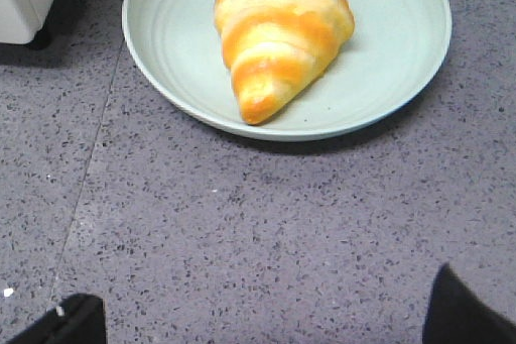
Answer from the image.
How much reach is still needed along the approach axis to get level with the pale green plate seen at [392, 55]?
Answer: 22.0 centimetres more.
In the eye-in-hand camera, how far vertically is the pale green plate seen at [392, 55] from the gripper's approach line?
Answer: You need 4.0 centimetres up.
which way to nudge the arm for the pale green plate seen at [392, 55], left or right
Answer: My answer: right.
